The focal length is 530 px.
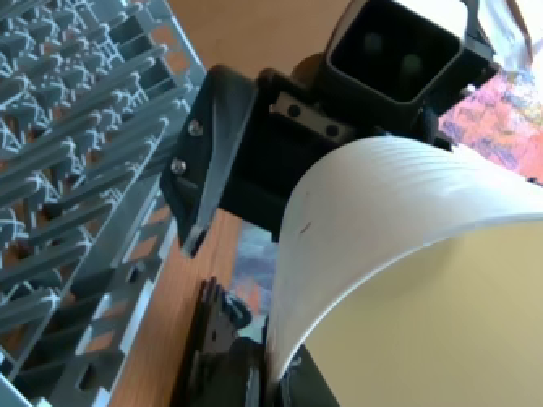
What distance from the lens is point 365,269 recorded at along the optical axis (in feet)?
0.27

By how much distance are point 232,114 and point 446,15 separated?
8.9 centimetres

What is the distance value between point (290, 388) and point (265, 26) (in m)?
0.89

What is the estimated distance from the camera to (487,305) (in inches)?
5.72

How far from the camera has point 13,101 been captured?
17.23 inches

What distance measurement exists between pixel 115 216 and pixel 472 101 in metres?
0.76

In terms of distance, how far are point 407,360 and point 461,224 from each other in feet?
0.25

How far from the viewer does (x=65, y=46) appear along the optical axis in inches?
20.27

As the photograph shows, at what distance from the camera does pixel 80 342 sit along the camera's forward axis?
35.5cm

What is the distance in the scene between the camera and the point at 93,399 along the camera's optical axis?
0.30 metres

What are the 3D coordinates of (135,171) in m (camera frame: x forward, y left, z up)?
(0.441, 0.114, 0.027)

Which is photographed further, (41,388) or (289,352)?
(41,388)

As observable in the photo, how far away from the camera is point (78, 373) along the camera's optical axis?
0.33 m

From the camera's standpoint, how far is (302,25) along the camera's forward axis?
0.90m

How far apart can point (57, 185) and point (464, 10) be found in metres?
0.38

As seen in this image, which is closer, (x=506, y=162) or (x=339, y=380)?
(x=339, y=380)

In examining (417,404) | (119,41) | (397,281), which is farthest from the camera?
(119,41)

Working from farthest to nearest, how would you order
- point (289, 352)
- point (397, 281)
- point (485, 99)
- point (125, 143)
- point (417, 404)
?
1. point (485, 99)
2. point (125, 143)
3. point (397, 281)
4. point (417, 404)
5. point (289, 352)

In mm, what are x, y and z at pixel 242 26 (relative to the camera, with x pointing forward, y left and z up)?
(898, 51, 306)

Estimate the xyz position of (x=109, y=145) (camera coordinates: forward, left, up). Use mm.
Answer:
(540, 167, 60)

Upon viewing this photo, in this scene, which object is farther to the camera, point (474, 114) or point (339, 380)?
point (474, 114)

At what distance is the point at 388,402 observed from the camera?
0.14 m
